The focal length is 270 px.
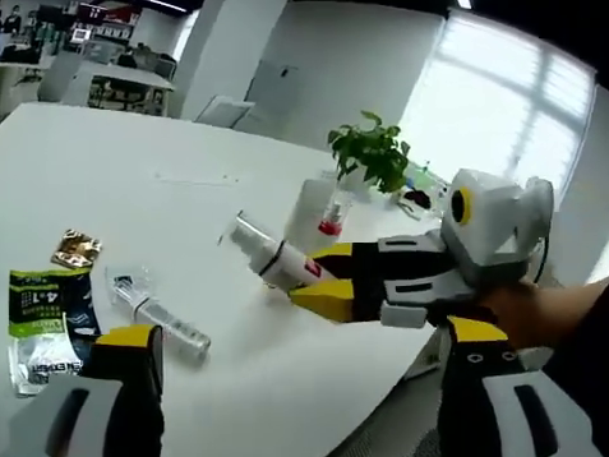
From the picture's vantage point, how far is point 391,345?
1.295 feet

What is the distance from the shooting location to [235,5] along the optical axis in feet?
6.78

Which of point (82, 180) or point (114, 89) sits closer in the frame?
point (82, 180)

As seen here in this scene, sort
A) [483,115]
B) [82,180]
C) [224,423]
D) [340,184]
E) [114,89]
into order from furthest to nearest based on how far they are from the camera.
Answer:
1. [114,89]
2. [483,115]
3. [340,184]
4. [82,180]
5. [224,423]

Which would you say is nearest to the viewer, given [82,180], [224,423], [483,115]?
[224,423]

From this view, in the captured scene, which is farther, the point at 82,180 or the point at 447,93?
the point at 447,93

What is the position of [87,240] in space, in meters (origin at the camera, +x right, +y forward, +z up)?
(-0.306, 0.292, -0.026)

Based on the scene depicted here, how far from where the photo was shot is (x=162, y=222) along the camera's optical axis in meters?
0.42

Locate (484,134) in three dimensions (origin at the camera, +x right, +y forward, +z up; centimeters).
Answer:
(167.9, 198.5, 81.9)

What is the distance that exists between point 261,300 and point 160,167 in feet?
1.43

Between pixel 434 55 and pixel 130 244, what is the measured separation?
9.859 feet

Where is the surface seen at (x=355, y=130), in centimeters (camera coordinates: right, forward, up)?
(21.9, 107.8, 41.0)

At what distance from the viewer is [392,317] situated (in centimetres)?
16.9

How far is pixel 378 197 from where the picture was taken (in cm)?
127.5

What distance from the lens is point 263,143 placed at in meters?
1.25

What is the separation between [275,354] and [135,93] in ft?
12.04

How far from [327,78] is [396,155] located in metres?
2.33

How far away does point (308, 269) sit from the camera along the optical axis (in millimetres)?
204

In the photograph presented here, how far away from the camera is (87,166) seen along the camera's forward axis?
0.44 meters

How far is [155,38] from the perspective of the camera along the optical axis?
13.542 ft

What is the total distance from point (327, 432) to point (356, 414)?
49 millimetres

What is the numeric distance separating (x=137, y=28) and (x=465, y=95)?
615.2 cm

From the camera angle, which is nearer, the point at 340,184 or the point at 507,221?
the point at 507,221
